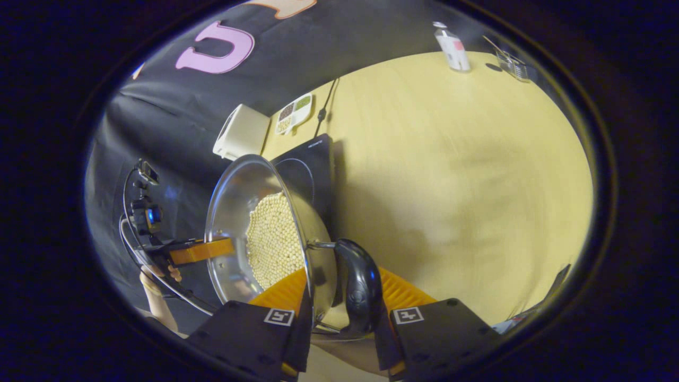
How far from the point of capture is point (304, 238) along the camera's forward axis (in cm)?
10.1

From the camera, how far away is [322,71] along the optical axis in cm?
34.1

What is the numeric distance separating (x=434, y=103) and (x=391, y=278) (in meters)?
0.242

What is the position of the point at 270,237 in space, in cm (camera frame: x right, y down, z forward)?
(-10.3, 7.0, 22.8)

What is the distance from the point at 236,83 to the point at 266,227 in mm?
434

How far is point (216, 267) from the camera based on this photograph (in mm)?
221

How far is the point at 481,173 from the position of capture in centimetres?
12.9

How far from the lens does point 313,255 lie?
10.2cm

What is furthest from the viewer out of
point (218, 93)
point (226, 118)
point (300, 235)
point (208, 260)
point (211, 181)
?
point (211, 181)

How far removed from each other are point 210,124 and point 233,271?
514 millimetres

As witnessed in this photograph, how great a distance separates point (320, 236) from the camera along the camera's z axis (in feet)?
0.408

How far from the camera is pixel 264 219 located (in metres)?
0.242

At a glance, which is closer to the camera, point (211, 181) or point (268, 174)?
point (268, 174)

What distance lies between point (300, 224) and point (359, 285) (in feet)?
0.184

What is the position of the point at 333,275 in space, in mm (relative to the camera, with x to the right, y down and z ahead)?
(-5, 71, 119)

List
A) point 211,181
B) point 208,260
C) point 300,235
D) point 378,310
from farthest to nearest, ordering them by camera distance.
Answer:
point 211,181 > point 208,260 > point 300,235 > point 378,310

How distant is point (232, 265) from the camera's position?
24.4cm

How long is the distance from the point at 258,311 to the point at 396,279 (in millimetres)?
90

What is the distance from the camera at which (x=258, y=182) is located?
0.221 m

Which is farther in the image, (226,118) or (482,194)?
(226,118)

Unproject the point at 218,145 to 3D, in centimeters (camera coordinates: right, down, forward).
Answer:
(-32.6, -15.0, 34.9)

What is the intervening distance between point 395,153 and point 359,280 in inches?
6.76

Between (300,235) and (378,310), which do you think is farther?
(300,235)
